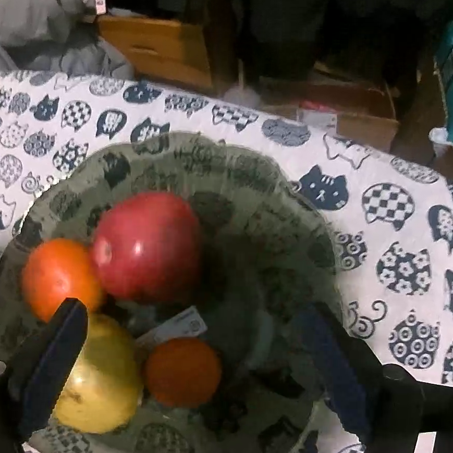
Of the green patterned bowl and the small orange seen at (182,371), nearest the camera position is the small orange.
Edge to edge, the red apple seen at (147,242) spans 66 mm.
